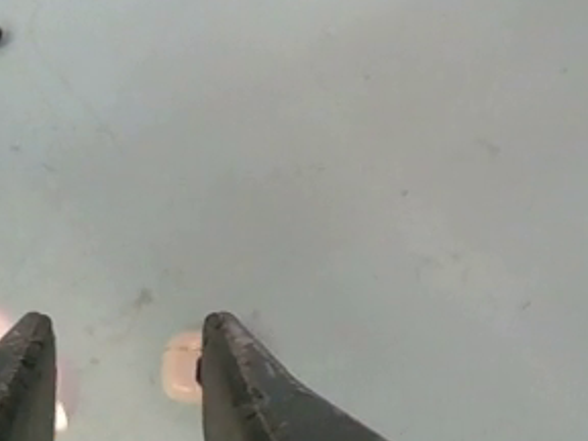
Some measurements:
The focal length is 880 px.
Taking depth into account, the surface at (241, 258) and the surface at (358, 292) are 7.6cm apart.
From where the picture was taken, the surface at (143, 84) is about 64.3cm away.
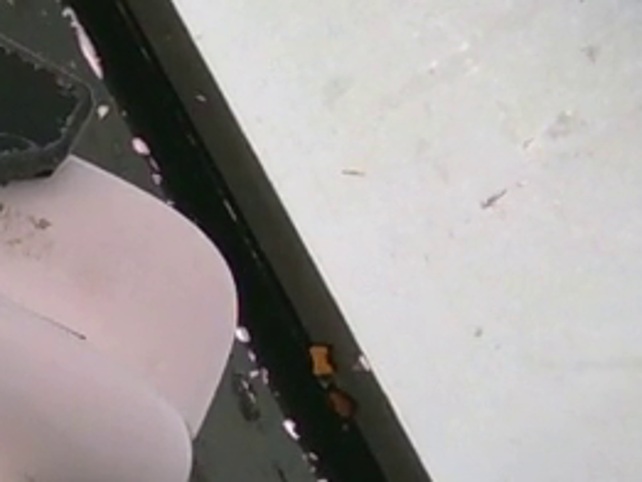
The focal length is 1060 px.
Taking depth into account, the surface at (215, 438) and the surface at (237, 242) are 6.6cm apart.
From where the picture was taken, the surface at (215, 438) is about 34.8cm away.
